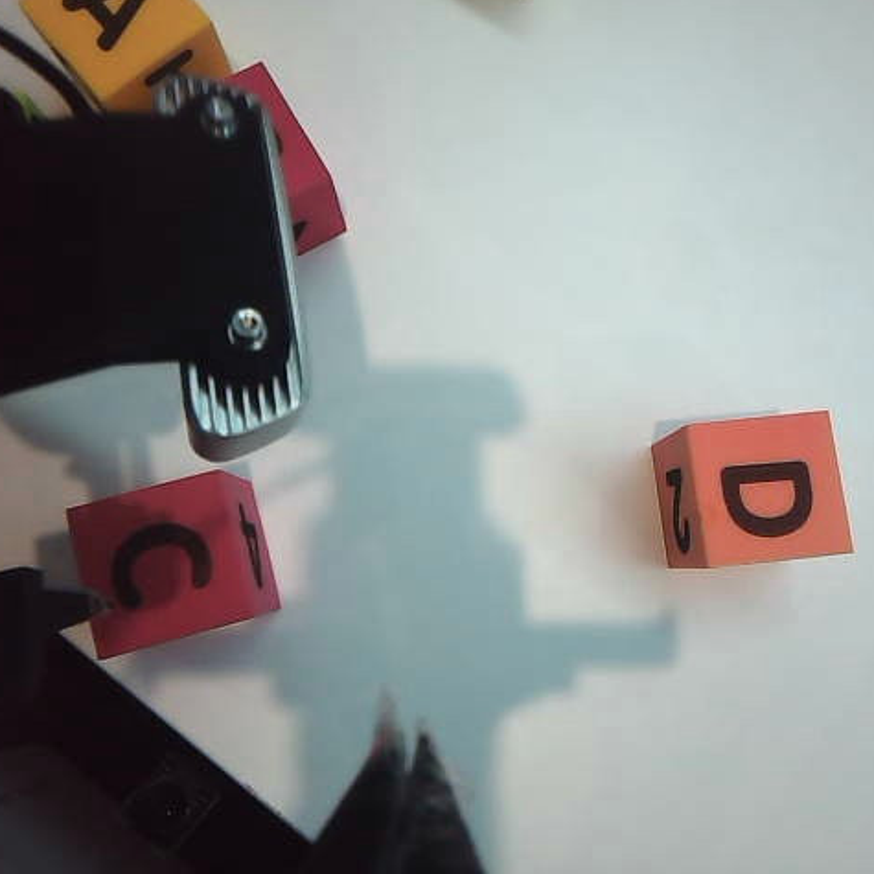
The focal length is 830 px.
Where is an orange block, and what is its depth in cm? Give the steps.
Pixel: (751, 488)
Endpoints: (659, 500), (840, 480)
Apparent span = √((840 - 659)² + (500 - 480)²) = 182 px
True span ≈ 6.6 cm
Depth = focal length · true span / apparent span = 830 · 6.6 / 182 = 30.1 cm
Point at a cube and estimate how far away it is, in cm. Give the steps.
Pixel: (173, 552)
Endpoints: (152, 486), (191, 634)
Apparent span = √((191 - 152)² + (634 - 486)²) = 153 px
True span ≈ 5.0 cm
Depth = focal length · true span / apparent span = 830 · 5.0 / 153 = 27.1 cm
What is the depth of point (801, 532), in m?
0.29
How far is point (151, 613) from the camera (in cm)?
27.3
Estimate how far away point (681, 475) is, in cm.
30.4
